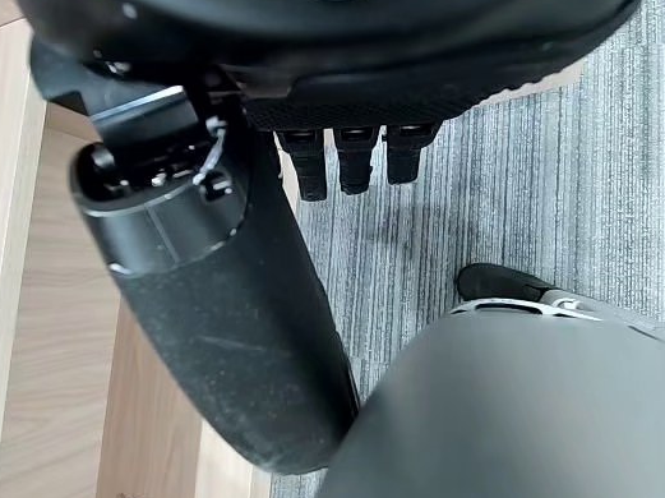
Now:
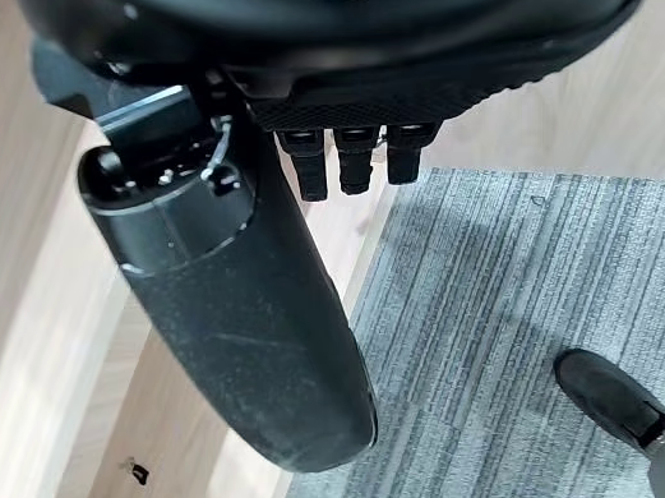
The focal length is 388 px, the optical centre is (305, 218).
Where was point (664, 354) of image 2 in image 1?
[536, 247]
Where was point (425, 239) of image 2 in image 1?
[334, 212]
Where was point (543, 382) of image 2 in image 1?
[453, 303]
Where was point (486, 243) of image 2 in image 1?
[381, 200]
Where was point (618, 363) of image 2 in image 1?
[504, 266]
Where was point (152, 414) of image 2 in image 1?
[131, 445]
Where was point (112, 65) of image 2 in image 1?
on the gripper
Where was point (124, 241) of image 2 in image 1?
on the gripper
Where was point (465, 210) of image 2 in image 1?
hidden
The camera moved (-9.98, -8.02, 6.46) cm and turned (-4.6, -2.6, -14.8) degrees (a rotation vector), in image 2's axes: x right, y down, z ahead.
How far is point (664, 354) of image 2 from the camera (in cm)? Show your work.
Match in image 1: (536, 247)
Lens distortion: small
With the camera's turn undone = (536, 247) rotated by (4.6, 2.6, 14.8) degrees = (547, 278)
Disparity in x = 547 - 664 = -117 px
Pixels from centre = 547 - 305 = 242 px
Depth = (focal length * move right - pixels from centre * move ahead) / disparity = (388 * (-9.98) - 242 * 6.46) / (-117) = (-3872.24 - 1563.32) / (-117) = -5435.56 / (-117) = 46.5 cm
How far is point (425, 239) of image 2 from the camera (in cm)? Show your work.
Match in image 1: (334, 212)
Lens distortion: small
With the camera's turn undone = (334, 212) rotated by (4.6, 2.6, 14.8) degrees = (356, 191)
Disparity in x = 356 - 425 = -69 px
Pixels from centre = 356 - 305 = 51 px
Depth = (focal length * move right - pixels from centre * move ahead) / disparity = (388 * (-9.98) - 51 * 6.46) / (-69) = (-3872.24 - 329.46) / (-69) = -4201.7 / (-69) = 60.9 cm
